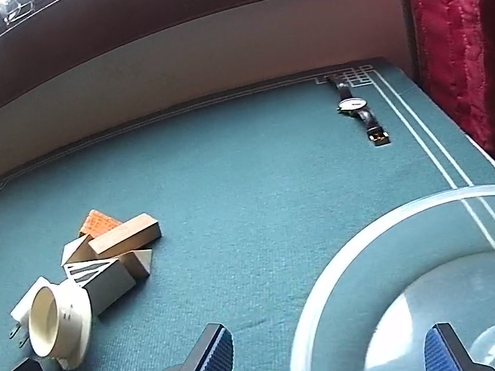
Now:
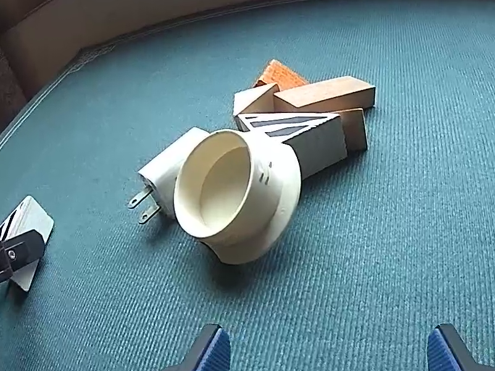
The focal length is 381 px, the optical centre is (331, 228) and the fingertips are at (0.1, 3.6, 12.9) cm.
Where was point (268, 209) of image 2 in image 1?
[75, 336]
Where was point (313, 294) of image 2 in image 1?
out of view
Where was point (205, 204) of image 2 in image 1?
[49, 332]
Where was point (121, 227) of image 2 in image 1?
[10, 351]
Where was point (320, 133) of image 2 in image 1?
[107, 275]
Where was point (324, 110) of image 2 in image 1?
[114, 253]
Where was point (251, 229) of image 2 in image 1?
[68, 350]
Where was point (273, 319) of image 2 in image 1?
out of view
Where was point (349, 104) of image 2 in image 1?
[135, 242]
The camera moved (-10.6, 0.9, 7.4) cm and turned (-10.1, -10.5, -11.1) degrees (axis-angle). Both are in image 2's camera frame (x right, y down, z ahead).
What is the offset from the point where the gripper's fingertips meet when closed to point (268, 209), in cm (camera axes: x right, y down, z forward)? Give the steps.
Same point in image 1: (75, 336)
Lens distortion: too large to triangulate
Estimated depth ≈ 15.3 cm
Right of the camera = (x − centre x) × depth / focal length = (268 − 331) × 15.3 / 381 = -2.5 cm
Down from the camera = (y − centre y) × depth / focal length = (209 − 228) × 15.3 / 381 = -0.8 cm
From the fingertips = (right, down, depth) − fingertips = (-2.5, -0.8, 15.3) − (0.1, 3.6, 12.9) = (-2.6, -4.4, 2.4) cm
Is that point where the fingertips would close? no
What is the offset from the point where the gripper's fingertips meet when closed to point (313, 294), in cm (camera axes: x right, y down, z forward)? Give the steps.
Same point in image 1: out of view, so can't triangulate
Estimated depth ≈ 15.4 cm
Right of the camera = (x − centre x) × depth / focal length = (313 − 331) × 15.4 / 381 = -0.7 cm
Down from the camera = (y − centre y) × depth / focal length = (294 − 228) × 15.4 / 381 = 2.7 cm
From the fingertips = (right, down, depth) − fingertips = (-0.7, 2.7, 15.4) − (0.1, 3.6, 12.9) = (-0.8, -0.9, 2.5) cm
Is that point where the fingertips would close? no
